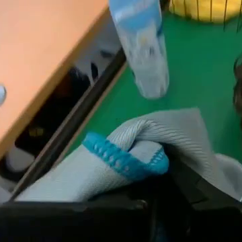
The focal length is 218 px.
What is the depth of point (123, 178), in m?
0.066
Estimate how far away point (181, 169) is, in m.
0.083
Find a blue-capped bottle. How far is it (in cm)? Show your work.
Location: (140, 46)
Edges: (123, 50), (165, 45)
Apparent span = sqrt((165 - 123)^2 + (50 - 45)^2) = 42 px
Physical span: about 5.6 cm
Depth = focal length * physical span / apparent span = 218 * 5.6 / 42 = 29.1 cm
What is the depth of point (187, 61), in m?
0.404
